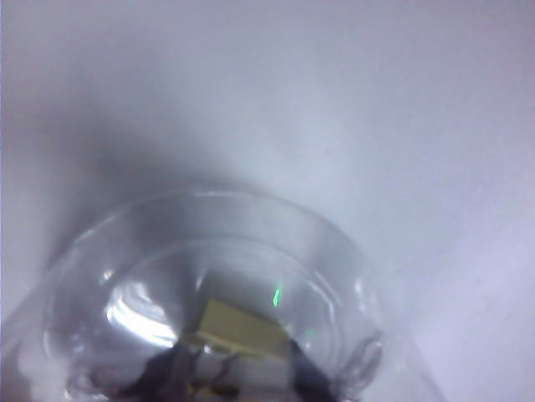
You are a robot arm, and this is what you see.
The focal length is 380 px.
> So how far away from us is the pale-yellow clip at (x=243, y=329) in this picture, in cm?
10 cm.
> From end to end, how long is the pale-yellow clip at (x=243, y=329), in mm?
26 mm.
